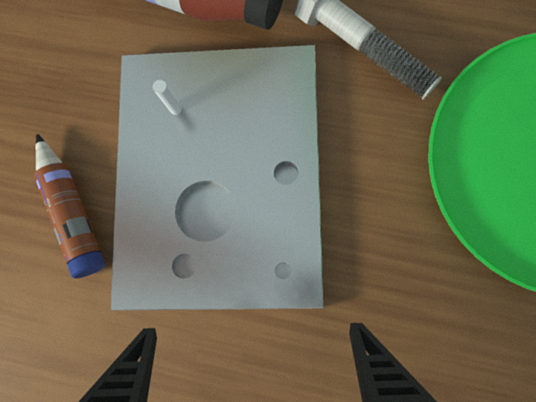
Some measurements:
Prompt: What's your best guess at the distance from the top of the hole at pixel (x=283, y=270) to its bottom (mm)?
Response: Approx. 4mm

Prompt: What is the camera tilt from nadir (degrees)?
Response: Approx. 11°

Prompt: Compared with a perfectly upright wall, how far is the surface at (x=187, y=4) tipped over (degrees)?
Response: Approx. 14°

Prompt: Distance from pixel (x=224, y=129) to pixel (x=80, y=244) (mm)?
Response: Approx. 102mm

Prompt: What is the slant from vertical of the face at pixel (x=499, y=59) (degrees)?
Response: Approx. 63°

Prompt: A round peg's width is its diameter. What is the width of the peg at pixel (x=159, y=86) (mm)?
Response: Approx. 7mm

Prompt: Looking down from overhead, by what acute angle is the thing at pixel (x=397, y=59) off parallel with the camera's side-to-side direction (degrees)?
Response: Approx. 42°

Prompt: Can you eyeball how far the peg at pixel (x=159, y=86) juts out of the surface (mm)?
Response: Approx. 32mm

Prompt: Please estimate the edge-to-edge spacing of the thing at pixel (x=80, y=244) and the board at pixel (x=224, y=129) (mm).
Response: Approx. 5mm

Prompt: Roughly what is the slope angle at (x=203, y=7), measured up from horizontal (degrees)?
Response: Approx. 72°

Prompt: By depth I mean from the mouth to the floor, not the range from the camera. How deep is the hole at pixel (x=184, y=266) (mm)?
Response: Approx. 5mm

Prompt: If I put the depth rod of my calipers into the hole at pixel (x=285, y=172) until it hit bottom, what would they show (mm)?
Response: Approx. 9mm

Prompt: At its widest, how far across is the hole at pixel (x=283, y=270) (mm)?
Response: Approx. 9mm

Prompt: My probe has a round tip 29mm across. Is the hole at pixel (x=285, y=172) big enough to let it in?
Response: No

